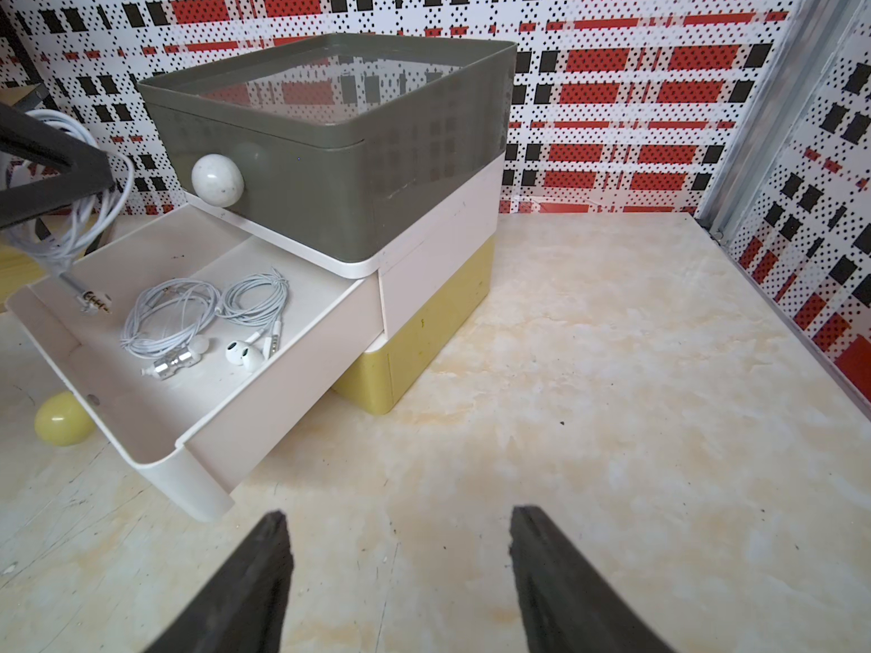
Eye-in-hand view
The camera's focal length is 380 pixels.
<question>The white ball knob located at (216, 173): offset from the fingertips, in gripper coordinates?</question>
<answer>left 0.110 m, up 0.062 m, forward 0.173 m</answer>
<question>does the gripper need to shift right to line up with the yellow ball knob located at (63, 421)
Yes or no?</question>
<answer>no</answer>
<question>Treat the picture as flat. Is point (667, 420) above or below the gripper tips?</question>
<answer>above</answer>
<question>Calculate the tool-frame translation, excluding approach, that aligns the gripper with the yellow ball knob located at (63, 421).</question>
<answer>left 0.185 m, down 0.049 m</answer>
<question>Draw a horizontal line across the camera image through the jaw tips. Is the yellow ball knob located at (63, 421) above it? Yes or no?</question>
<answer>yes</answer>
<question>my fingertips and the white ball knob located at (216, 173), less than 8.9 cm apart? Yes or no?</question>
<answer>no</answer>
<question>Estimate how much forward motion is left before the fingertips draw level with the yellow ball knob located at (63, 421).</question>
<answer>0.098 m</answer>
